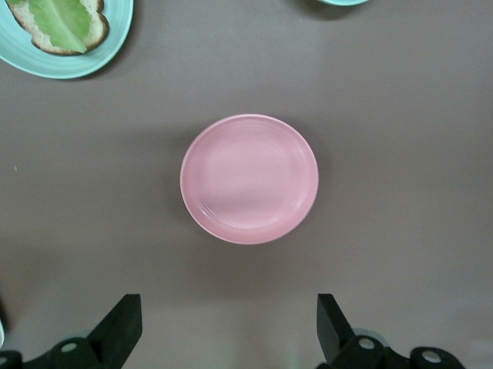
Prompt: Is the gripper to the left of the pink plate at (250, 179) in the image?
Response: Yep.

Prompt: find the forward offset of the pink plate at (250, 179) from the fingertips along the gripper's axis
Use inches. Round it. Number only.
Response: 11

